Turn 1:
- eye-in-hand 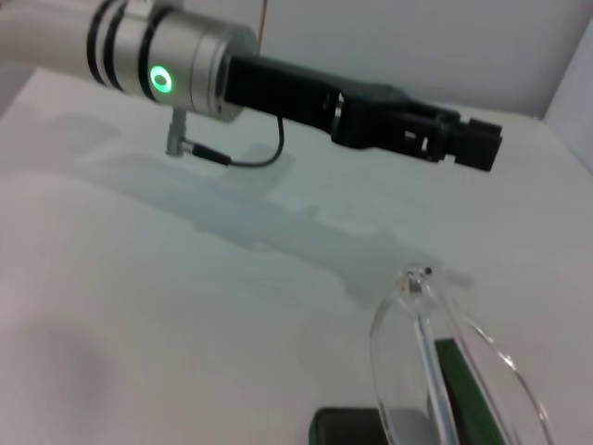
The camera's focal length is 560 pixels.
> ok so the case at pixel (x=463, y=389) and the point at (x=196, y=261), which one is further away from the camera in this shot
The point at (x=196, y=261).
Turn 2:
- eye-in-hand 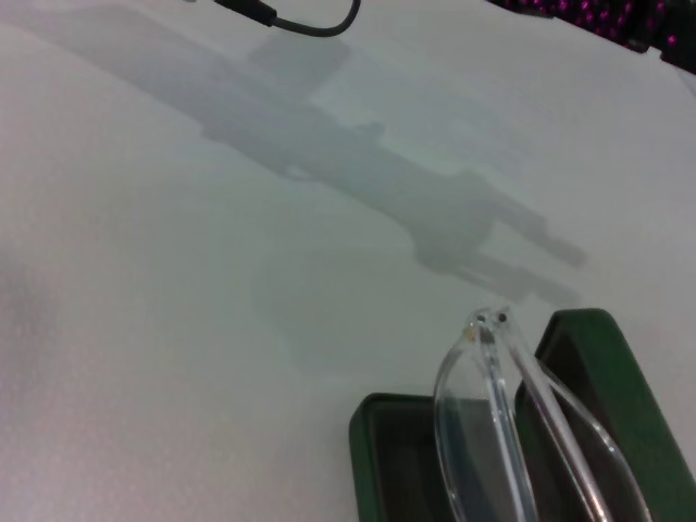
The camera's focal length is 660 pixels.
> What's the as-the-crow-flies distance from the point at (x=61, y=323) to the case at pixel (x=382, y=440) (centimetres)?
Around 11.9 centimetres.
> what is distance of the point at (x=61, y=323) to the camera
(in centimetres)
Around 22.9 centimetres.
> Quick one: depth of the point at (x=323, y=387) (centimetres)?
Around 24.9 centimetres.
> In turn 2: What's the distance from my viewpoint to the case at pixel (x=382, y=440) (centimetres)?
Around 23.4 centimetres.
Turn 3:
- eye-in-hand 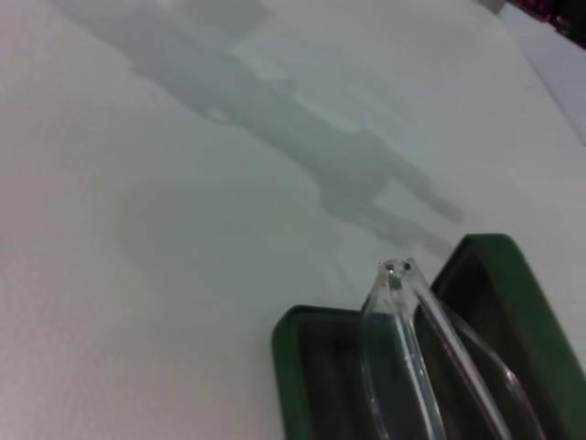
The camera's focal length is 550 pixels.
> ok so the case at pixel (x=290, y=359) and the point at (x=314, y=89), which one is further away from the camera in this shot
The point at (x=314, y=89).
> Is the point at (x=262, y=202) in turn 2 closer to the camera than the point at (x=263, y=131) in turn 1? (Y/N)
Y.
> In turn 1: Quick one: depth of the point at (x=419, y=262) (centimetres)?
Around 44.1 centimetres.
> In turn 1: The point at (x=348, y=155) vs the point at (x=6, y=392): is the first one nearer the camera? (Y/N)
N.
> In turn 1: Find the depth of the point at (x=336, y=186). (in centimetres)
Around 50.7 centimetres.
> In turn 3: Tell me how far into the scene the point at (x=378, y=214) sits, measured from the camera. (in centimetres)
Around 31.6 centimetres.
